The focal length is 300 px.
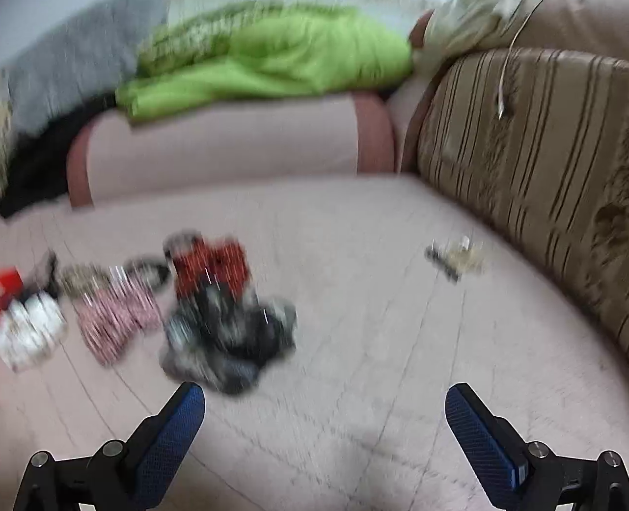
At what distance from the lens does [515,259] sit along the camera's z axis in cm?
38.1

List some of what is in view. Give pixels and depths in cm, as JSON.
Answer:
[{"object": "scrunchies", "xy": [228, 336], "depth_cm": 18.5}]

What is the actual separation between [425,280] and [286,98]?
0.52 m

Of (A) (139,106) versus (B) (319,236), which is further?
(A) (139,106)

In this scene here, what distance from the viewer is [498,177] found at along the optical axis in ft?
1.38

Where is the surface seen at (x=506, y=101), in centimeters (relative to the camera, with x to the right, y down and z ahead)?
(31.4, -27.4, 38.5)

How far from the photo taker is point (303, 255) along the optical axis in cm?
35.2

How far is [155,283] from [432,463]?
1.022 ft

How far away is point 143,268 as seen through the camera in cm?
32.2

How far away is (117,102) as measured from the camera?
569 millimetres

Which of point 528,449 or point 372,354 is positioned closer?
point 528,449

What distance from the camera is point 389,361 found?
220 mm

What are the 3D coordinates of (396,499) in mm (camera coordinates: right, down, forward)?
(47, 138, 126)

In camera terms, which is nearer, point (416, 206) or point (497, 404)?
point (497, 404)

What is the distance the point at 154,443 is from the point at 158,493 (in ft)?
0.05

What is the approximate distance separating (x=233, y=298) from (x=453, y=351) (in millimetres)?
186

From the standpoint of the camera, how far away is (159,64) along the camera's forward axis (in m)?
0.53

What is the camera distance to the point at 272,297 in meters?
0.29
